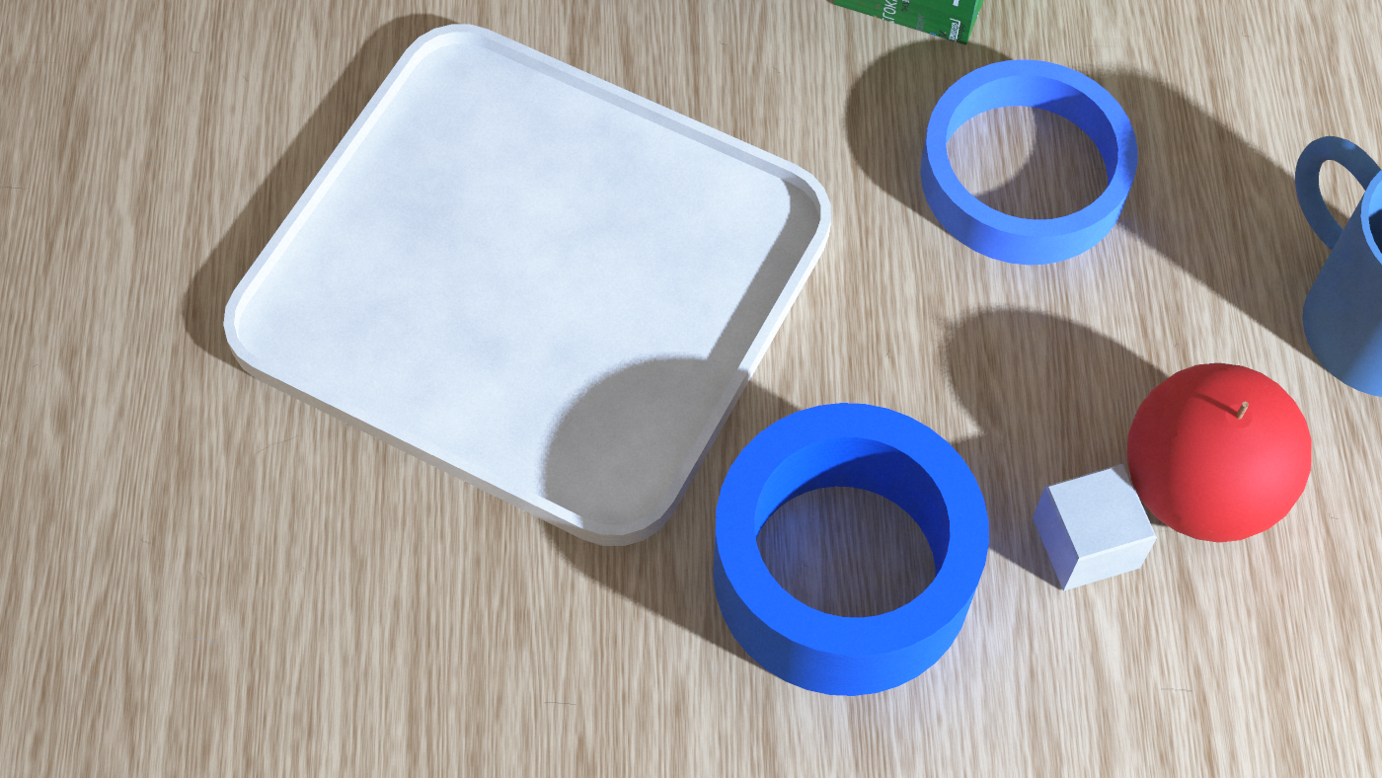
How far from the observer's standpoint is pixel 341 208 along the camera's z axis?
0.91 metres

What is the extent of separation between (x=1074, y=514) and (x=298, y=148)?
38.4cm

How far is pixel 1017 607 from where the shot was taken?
83.2 cm

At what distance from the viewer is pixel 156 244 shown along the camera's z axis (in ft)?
2.97

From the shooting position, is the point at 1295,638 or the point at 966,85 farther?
the point at 966,85

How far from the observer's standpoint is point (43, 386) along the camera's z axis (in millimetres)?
873

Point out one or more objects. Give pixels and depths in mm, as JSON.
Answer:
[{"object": "tray", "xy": [532, 281], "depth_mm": 895}, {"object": "mug", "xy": [1347, 271], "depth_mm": 835}]

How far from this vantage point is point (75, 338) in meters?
0.88

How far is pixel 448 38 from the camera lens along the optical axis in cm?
94.6

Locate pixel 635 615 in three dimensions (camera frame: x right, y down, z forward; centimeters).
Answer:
(-2.3, 9.2, 82.9)

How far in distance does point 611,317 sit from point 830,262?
10.1 centimetres

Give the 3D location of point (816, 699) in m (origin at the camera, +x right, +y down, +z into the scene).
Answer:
(0.050, 0.123, 0.814)

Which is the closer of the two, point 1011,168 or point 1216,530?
point 1216,530

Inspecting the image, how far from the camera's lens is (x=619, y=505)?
33.37 inches

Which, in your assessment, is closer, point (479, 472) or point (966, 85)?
point (479, 472)

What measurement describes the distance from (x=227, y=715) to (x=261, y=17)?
0.34 m

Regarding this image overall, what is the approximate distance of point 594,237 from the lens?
0.91 metres

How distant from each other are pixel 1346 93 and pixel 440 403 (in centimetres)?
44.0
